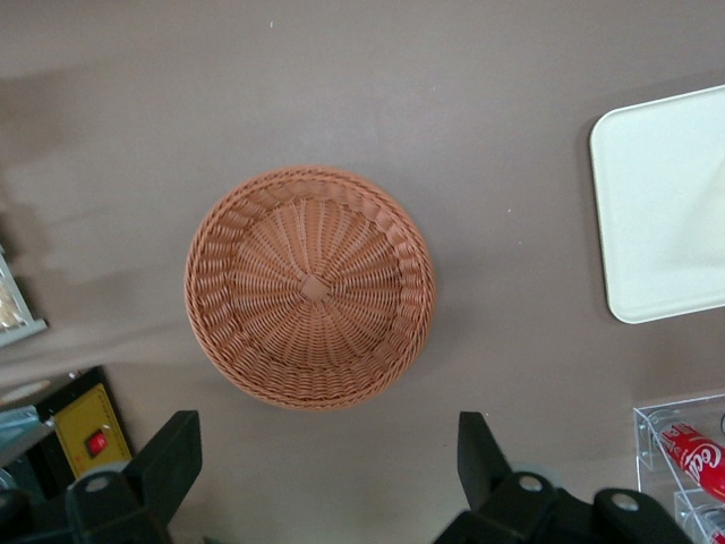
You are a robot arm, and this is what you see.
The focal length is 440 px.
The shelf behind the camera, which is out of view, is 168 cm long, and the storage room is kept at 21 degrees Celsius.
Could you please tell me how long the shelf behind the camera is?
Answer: 168 cm
Can you tell how far the basket at pixel (x=308, y=287) is from the camera (cm)?
Answer: 55.2 centimeters
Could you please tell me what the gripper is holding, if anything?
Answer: Nothing; the gripper is open.
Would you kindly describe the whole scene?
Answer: A round woven basket sits empty near the middle of a plain grey-brown surface, with part of a white tray to its right. A clear container with a red-labelled bottle is at the lower right, and a black and yellow device with a red switch is at the lower left. Two dark gripper fingers reach in from the bottom edge.
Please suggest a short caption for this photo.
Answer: Robot gripper above a tabletop
